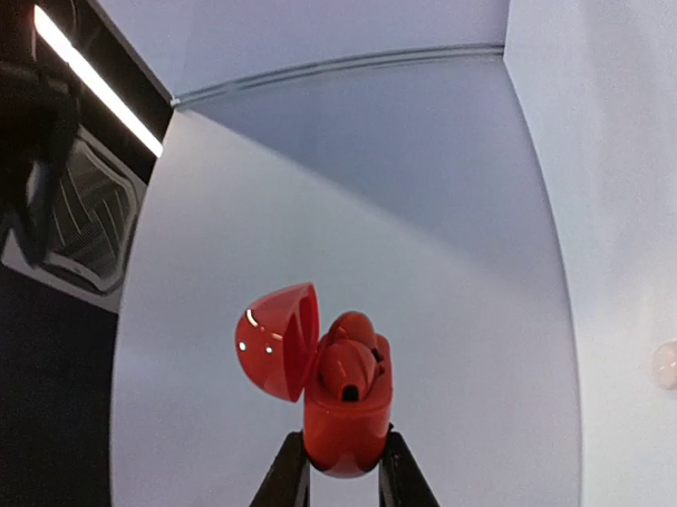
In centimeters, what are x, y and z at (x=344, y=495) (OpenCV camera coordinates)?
(0.8, 40.8, 55.3)

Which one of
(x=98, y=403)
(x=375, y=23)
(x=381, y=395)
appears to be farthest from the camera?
(x=98, y=403)

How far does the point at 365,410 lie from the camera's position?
7.5cm

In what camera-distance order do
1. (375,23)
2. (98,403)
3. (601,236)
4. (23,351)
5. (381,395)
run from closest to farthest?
(381,395)
(601,236)
(375,23)
(23,351)
(98,403)

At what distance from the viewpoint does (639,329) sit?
349mm

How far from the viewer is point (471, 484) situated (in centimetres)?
51.5

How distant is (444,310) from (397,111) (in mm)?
464

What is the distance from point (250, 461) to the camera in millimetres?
605

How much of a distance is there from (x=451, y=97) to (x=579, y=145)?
1.282ft

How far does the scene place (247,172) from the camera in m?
0.85

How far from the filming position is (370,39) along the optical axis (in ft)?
2.77

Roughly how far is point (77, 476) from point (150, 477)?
0.81 m

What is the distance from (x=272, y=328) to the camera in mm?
83

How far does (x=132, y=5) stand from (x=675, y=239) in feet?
3.63

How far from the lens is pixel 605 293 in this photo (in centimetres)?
44.4

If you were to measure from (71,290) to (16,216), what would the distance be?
1922 mm

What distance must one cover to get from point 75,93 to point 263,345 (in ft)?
0.59

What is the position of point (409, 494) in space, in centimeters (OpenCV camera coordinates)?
(1.4, 4.8, 6.5)

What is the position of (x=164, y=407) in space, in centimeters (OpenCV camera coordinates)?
(-35.4, 31.2, 67.5)

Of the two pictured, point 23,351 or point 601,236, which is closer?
point 601,236

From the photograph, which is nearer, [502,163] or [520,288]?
[520,288]

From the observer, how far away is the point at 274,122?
0.89 m

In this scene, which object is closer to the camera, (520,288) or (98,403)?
(520,288)
